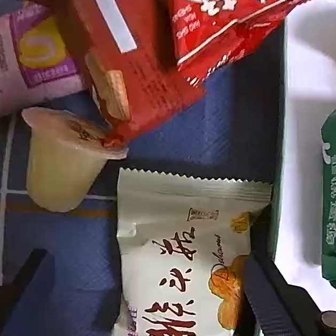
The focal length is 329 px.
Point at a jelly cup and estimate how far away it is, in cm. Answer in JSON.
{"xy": [61, 157], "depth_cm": 12.6}
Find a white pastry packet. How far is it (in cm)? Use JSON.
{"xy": [178, 270], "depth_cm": 12.8}
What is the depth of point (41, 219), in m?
0.155
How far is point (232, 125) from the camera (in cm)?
15.2
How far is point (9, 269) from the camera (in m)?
0.153
